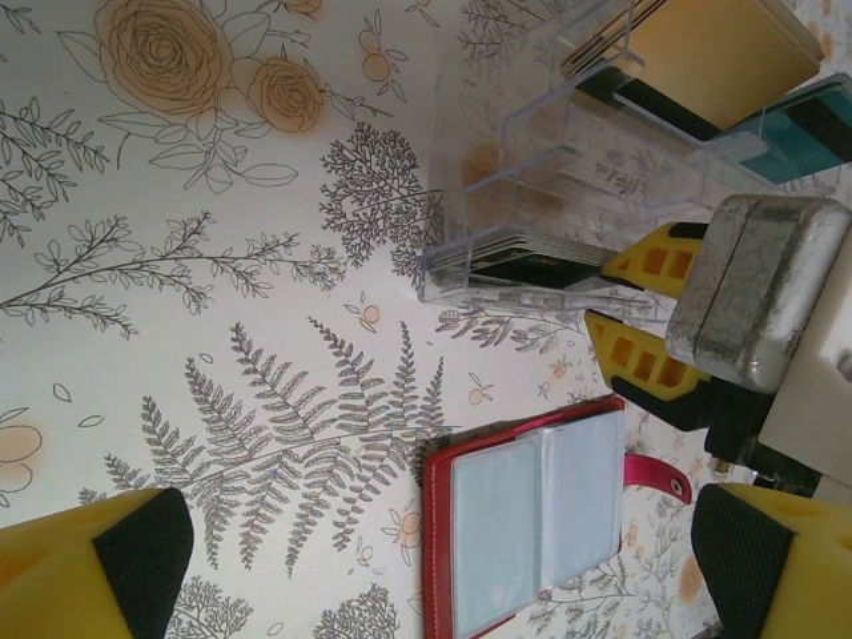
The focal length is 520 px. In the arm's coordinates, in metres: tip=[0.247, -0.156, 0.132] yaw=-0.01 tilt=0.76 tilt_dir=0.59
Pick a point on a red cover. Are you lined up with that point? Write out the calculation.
Red cover: at (643, 471)
Going straight down, the gripper lands at: (236, 404)
Gap right in the picture ≈ 0.253 m
Gap up in the picture ≈ -0.079 m
Picture right, in the arm's axes = (cos(yaw), sin(yaw)) = (cos(-0.01), sin(-0.01)) = (1.000, -0.010)
Picture up, in the arm's axes = (-sin(yaw), cos(yaw)) = (0.010, 1.000)
Move = gap right × picture right + gap up × picture up = 0.253 × (1.000, -0.010) + (-0.079) × (0.010, 1.000) = (0.252, -0.082) m
Target = tip + move = (0.247, -0.156) + (0.252, -0.082) = (0.499, -0.238) m
Distance to move = √(0.252² + (-0.082)²) = 0.265 m
Lined up (within 0.02 m)? 0.265 ≥ 0.02, so no
